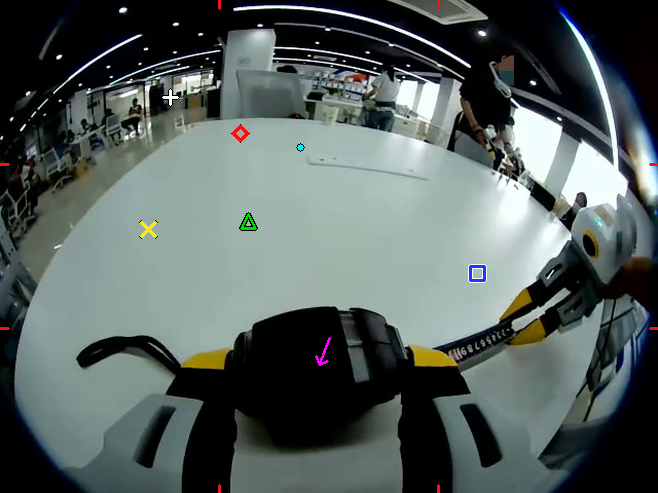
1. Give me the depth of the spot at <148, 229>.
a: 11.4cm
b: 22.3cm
b
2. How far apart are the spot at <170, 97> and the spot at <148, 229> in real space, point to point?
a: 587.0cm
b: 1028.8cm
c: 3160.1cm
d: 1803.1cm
a
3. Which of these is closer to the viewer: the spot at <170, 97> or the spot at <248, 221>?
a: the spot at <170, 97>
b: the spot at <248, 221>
b
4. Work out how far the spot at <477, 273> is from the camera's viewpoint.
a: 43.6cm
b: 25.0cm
b
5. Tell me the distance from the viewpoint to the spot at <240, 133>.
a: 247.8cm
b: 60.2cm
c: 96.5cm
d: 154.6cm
b
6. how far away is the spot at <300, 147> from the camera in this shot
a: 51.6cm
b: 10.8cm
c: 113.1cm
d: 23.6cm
a
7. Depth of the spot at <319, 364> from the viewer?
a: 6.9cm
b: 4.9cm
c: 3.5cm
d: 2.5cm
a
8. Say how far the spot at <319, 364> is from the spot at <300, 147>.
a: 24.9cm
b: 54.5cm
b
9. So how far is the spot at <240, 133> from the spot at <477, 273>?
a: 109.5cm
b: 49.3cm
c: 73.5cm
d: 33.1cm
c
